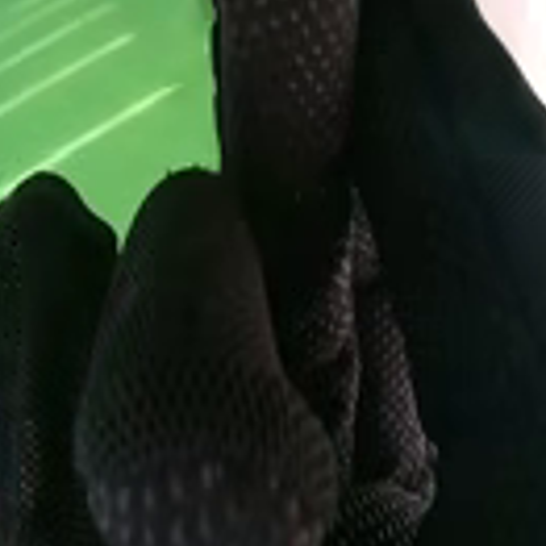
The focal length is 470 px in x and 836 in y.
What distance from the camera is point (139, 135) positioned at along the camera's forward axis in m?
1.142

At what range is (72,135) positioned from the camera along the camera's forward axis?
41.68 inches

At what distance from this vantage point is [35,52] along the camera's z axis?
0.983 m

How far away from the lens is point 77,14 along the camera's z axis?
1.013 meters

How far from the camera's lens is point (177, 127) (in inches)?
46.79

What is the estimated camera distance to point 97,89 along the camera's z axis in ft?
3.506
